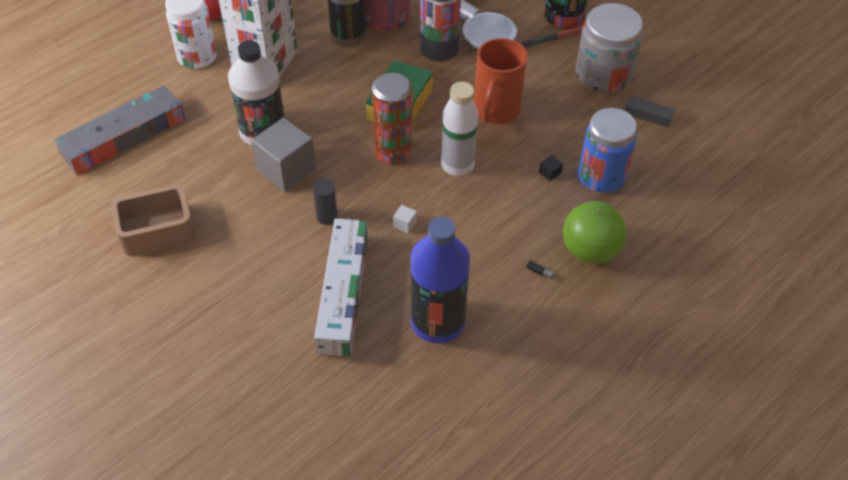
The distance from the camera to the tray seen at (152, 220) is 1.3 metres.
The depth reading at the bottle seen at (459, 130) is 1.3 metres.
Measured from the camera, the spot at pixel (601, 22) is 1.4 metres away.
